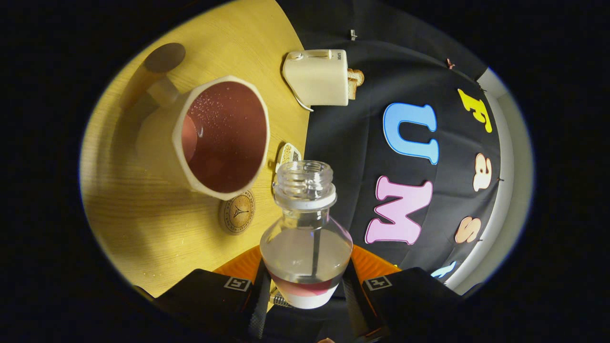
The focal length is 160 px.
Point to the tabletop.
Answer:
(143, 228)

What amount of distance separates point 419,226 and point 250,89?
0.860 meters

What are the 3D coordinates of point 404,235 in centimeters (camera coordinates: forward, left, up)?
(61.9, -46.9, -32.4)

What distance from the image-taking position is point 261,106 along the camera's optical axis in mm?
96

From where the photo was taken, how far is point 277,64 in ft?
0.900

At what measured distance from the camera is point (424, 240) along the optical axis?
0.601 m

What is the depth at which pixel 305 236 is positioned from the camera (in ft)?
0.290

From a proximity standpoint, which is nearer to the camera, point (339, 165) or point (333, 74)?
point (333, 74)

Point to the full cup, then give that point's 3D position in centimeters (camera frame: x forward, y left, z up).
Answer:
[221,136], at (11.2, 7.4, 4.0)

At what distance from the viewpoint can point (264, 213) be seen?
325 millimetres

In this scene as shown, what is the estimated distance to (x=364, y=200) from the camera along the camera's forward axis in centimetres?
64.1

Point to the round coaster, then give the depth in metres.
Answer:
[237,212], 0.224 metres

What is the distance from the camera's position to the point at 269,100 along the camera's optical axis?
29.3 centimetres

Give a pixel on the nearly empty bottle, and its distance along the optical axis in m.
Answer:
[306,247], 0.085 m

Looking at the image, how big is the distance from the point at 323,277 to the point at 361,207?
2.000ft

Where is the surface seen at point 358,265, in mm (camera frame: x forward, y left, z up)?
(92, -35, -73)

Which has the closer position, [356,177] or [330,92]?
[330,92]

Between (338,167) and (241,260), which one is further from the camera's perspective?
(338,167)

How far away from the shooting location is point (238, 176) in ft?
0.339

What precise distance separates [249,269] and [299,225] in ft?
0.181

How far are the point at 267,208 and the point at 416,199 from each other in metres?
0.648
